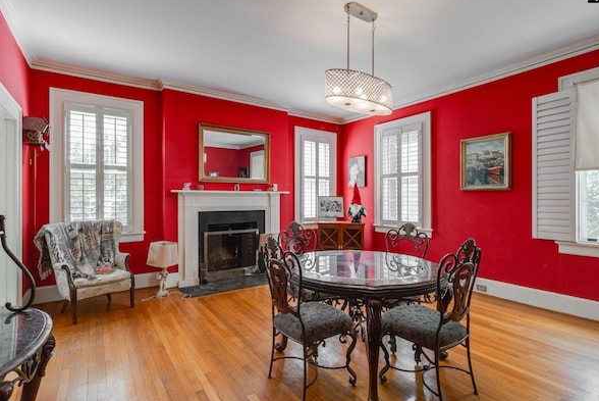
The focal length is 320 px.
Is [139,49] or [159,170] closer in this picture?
[139,49]

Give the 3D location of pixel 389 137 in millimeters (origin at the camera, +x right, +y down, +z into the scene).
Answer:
(1503, -1052, 5437)

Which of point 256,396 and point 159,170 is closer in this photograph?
point 256,396

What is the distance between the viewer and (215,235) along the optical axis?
486 centimetres

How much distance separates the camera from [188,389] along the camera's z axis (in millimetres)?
2135

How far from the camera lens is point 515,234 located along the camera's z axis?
3.96m

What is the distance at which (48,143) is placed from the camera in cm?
380

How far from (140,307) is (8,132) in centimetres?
221

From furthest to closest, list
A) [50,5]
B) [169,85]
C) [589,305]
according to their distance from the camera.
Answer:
[169,85], [589,305], [50,5]

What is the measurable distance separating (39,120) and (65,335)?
221 cm

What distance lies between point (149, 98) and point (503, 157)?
15.5 feet

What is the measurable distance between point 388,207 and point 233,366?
151 inches

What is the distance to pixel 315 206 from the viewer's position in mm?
6124

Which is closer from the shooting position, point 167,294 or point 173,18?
point 173,18

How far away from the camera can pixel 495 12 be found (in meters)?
2.80

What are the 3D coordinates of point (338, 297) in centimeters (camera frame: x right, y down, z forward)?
(28, 69, 231)

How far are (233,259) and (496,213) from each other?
3.75 meters

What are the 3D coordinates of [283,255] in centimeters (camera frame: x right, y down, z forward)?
(-11, 39, 227)

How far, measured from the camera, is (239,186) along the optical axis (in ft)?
17.0

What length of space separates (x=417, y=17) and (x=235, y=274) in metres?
4.08

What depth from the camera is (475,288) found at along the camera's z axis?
14.3 ft

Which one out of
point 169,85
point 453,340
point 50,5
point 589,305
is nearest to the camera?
point 453,340

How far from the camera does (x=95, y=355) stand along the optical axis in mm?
2554
